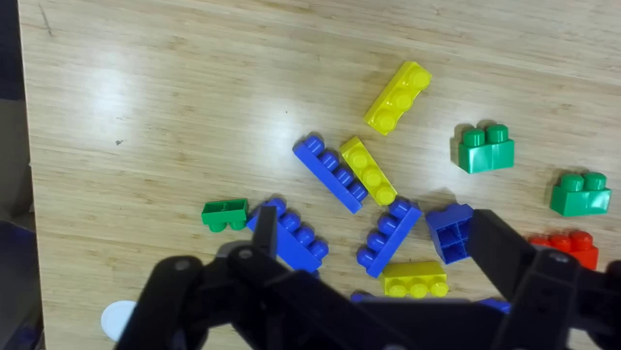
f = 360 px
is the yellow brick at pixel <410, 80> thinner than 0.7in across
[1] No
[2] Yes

1

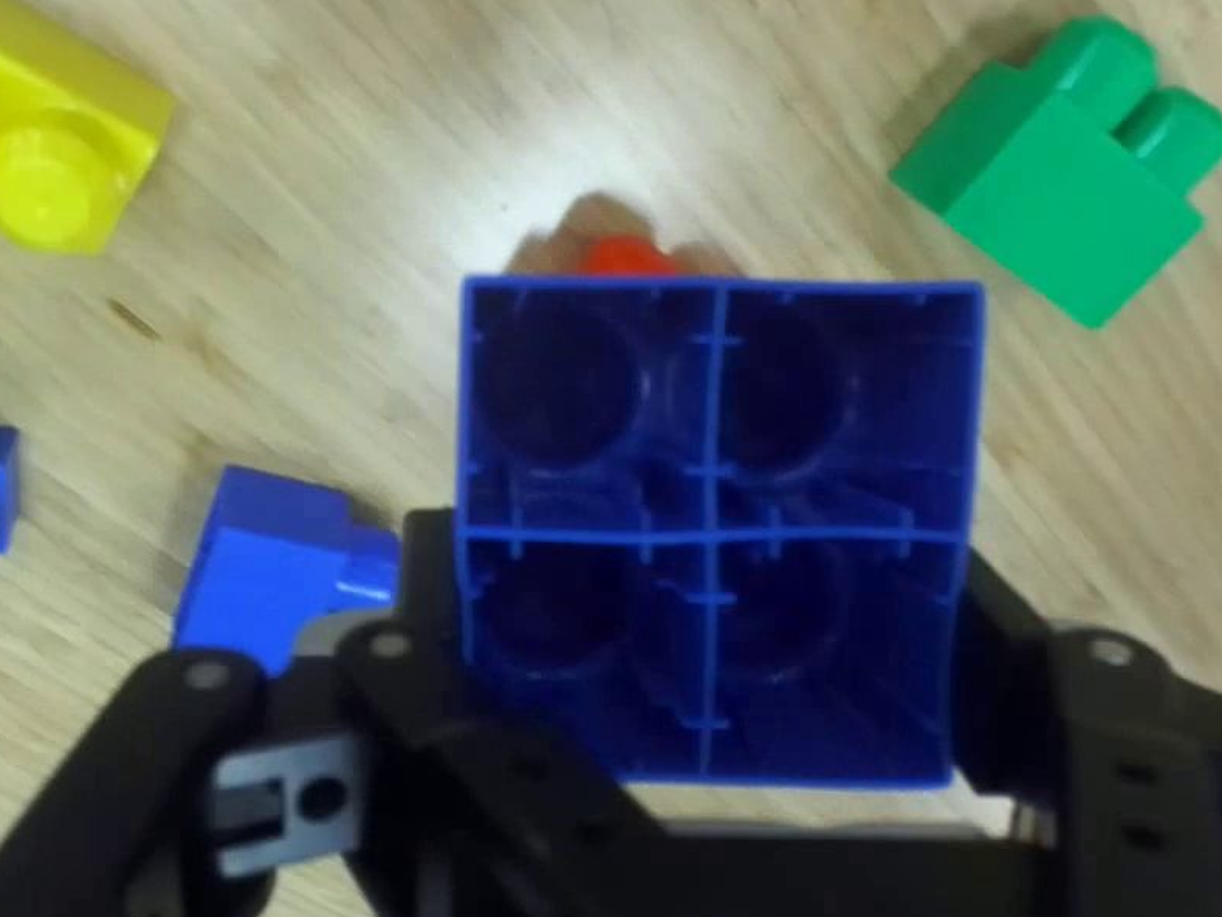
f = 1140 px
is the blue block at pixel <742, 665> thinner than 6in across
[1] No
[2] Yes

2

